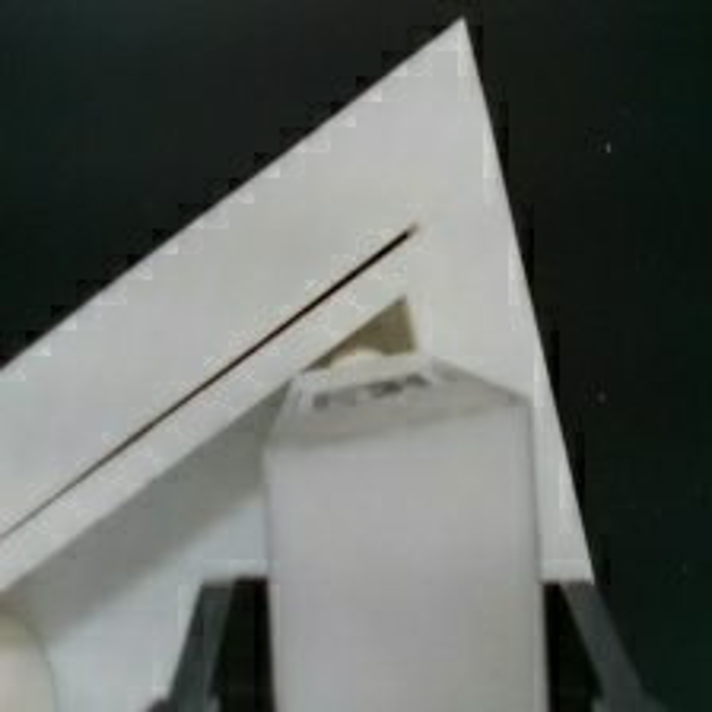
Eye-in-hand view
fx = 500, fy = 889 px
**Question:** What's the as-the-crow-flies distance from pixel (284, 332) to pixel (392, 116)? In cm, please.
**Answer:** 4 centimetres

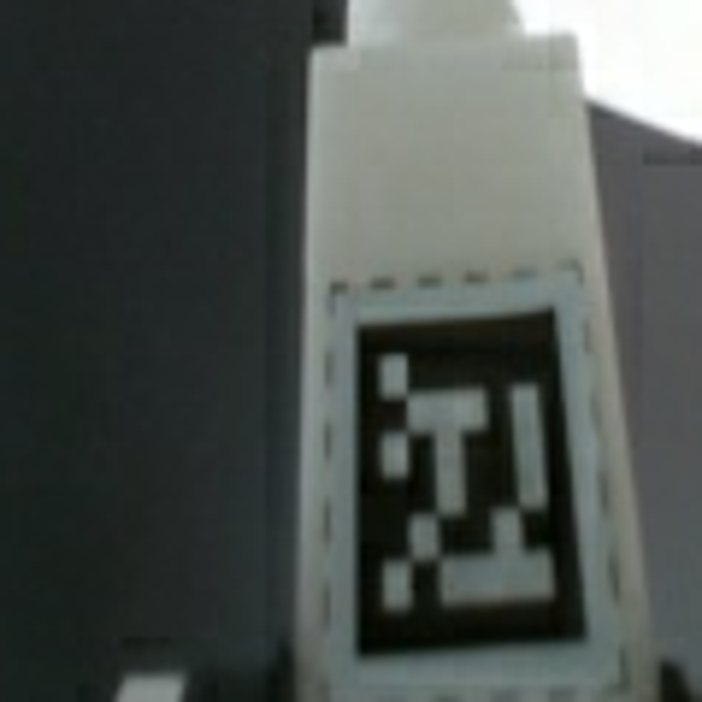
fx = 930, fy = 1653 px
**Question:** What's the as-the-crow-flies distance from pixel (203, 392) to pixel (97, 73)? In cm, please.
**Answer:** 7 centimetres

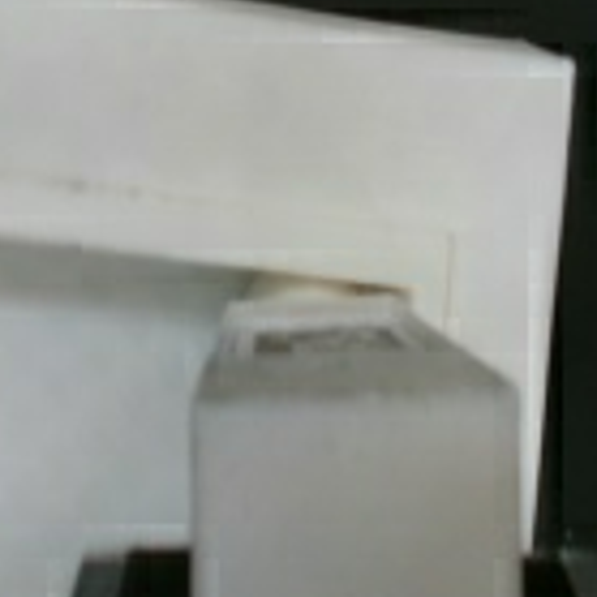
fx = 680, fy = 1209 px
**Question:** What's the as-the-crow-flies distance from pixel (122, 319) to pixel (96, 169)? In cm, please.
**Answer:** 4 centimetres

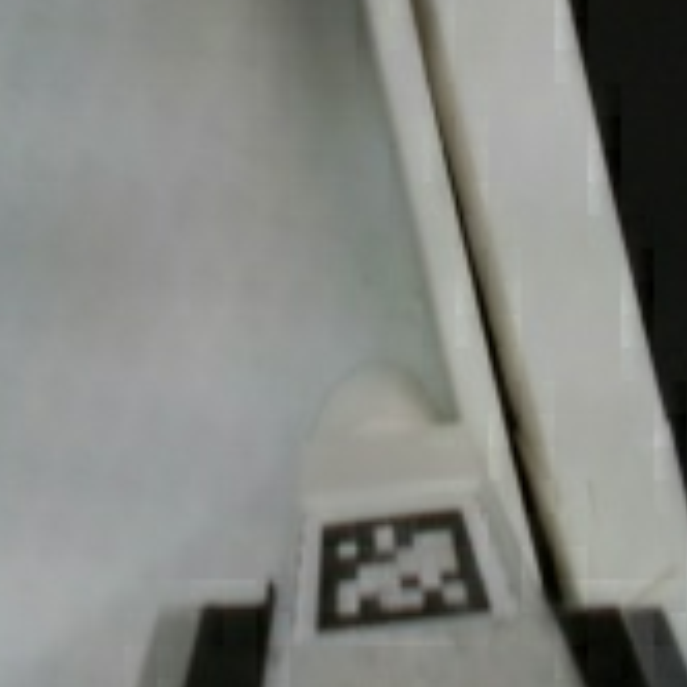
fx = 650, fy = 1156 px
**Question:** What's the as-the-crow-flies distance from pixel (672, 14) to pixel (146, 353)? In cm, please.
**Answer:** 12 centimetres

